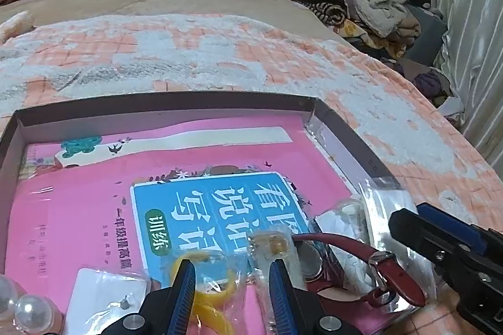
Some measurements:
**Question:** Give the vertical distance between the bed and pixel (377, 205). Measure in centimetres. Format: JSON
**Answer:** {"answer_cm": 4.1}

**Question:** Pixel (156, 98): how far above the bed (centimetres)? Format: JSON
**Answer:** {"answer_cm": 2.7}

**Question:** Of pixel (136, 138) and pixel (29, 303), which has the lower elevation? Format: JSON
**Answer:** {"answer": "pixel (136, 138)"}

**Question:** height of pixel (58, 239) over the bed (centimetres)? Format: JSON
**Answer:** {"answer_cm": 0.0}

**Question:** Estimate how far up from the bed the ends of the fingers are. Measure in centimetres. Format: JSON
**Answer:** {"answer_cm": 3.3}

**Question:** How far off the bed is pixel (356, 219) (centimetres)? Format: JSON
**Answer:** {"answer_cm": 2.7}

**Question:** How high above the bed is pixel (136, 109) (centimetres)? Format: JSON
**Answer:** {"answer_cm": 1.8}

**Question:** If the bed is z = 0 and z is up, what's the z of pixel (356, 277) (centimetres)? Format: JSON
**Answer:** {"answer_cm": 2.6}

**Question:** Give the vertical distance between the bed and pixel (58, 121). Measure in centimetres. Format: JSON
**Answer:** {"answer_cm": 1.8}

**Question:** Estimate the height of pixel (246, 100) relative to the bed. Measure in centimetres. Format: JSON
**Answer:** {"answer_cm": 2.3}

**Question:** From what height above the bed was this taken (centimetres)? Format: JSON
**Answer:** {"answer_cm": 15.1}

